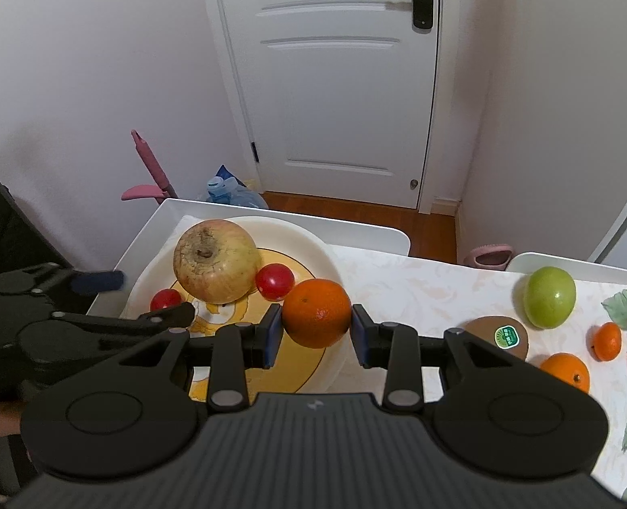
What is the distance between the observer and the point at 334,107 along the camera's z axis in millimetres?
1055

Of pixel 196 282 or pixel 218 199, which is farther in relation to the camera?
pixel 218 199

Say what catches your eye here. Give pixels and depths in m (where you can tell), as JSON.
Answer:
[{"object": "white tray", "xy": [157, 222], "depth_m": 0.309}, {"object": "kiwi", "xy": [500, 339]}, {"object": "apple", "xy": [217, 260], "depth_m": 0.226}, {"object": "green fruit", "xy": [550, 296], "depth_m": 0.195}]

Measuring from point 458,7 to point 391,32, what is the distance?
251 mm

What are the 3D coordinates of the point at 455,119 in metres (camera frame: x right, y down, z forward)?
(0.528, -0.493, 0.941)

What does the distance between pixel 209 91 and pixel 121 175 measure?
20.25 inches

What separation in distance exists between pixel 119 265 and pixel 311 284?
236 mm

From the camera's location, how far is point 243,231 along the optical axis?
245 mm

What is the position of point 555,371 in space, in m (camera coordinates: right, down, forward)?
(0.182, 0.092, 0.160)

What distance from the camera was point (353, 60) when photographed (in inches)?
34.74

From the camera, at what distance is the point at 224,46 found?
0.918m

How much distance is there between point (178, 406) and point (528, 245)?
676 millimetres

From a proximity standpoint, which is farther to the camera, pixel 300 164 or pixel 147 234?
pixel 300 164

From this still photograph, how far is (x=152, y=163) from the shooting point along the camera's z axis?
41.9 centimetres

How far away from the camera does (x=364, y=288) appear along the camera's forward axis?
269 millimetres

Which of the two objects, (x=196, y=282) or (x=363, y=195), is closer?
(x=196, y=282)

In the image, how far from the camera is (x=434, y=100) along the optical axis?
0.906 meters

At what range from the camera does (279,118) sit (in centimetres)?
116.1
